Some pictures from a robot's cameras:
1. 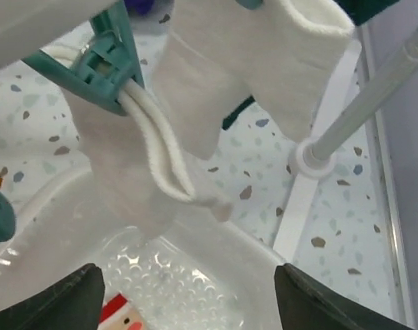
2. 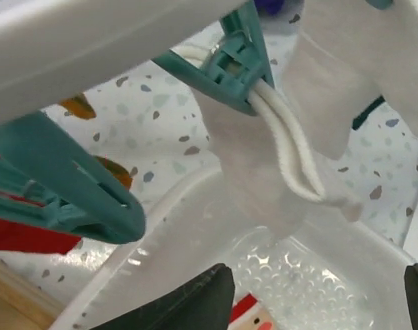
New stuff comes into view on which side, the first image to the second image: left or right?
left
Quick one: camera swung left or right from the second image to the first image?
right
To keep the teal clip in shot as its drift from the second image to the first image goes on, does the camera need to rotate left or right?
left
